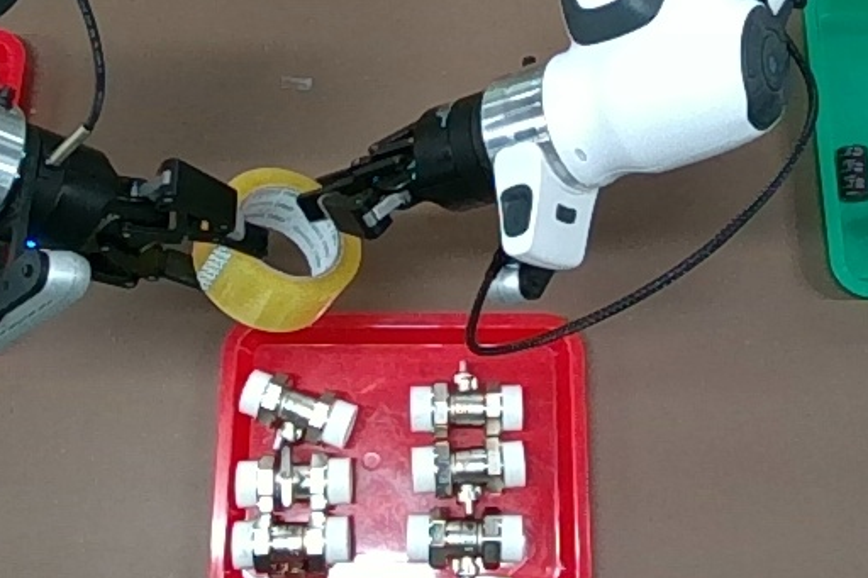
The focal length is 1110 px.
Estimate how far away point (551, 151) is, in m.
0.665
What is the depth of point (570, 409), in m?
1.015
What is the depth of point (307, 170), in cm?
111.8
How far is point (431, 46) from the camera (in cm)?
116.1
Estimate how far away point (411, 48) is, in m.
1.163
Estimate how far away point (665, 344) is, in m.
1.061
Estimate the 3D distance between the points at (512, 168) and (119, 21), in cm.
64.6
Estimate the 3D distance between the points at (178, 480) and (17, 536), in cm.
15.0
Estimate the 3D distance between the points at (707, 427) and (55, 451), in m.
0.608
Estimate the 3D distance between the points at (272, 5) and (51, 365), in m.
0.426
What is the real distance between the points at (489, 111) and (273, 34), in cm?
53.3
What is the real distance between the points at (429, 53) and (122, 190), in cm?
51.8
